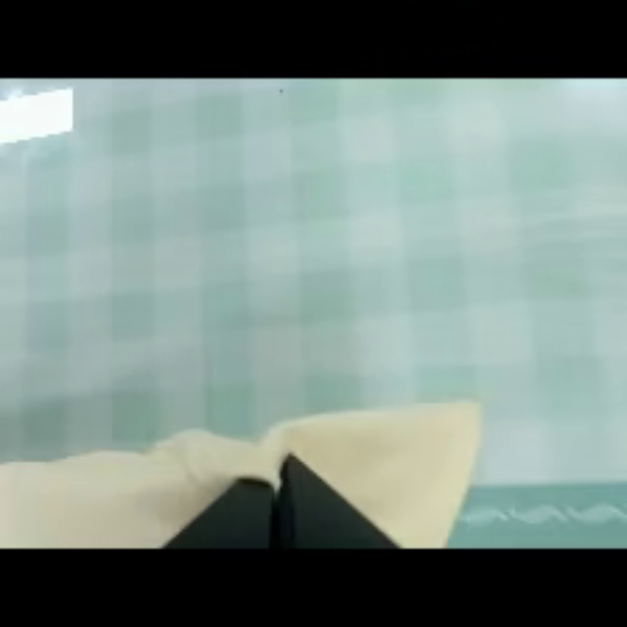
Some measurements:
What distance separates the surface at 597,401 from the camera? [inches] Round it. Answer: 17
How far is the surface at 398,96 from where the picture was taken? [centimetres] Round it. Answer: 51
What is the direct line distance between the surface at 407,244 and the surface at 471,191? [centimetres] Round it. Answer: 6
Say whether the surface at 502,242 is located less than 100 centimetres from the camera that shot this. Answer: Yes
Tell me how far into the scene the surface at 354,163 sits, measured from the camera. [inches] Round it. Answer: 20
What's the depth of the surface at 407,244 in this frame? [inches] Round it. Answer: 19
